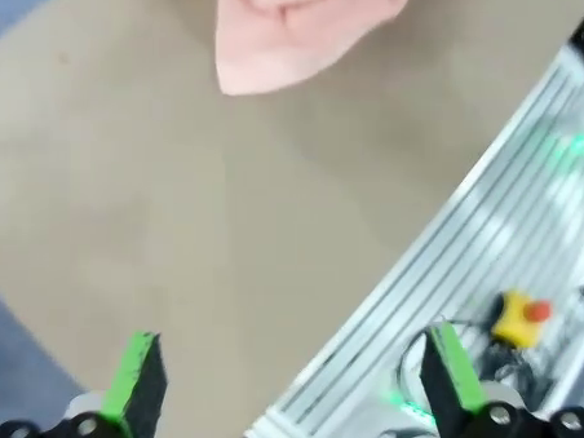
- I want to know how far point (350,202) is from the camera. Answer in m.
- around 0.593 m
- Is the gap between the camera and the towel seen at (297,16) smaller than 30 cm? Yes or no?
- no
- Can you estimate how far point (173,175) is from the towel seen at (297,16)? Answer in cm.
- around 26.7 cm
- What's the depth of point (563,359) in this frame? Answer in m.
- around 0.753 m
